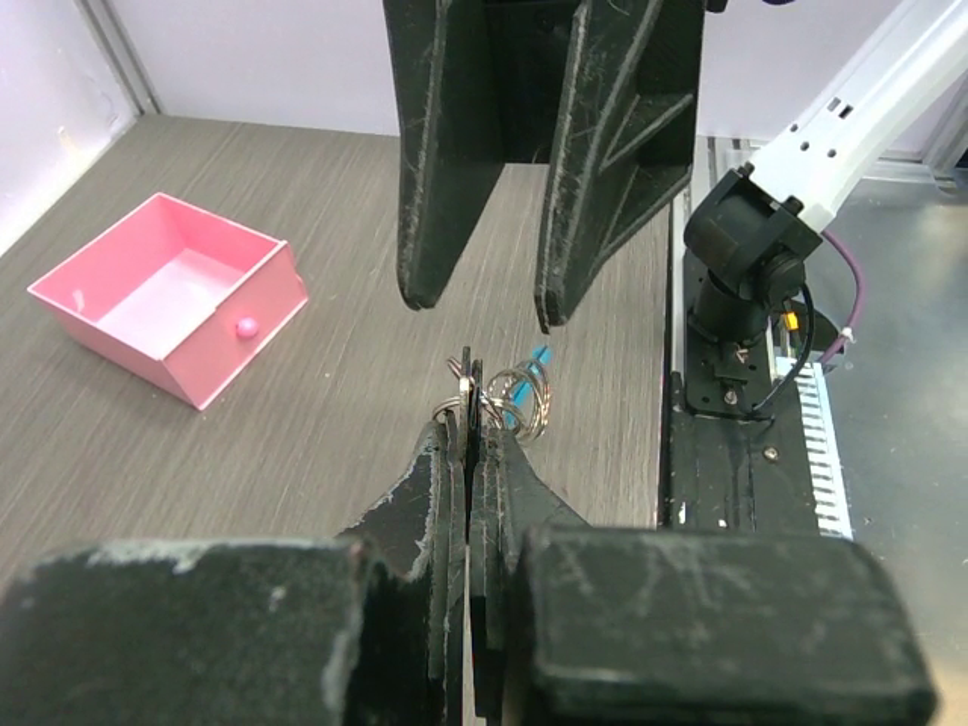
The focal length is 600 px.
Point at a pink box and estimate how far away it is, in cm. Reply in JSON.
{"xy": [179, 294], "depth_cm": 58.4}
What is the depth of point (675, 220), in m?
0.632
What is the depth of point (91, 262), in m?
0.533
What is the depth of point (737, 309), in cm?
48.1
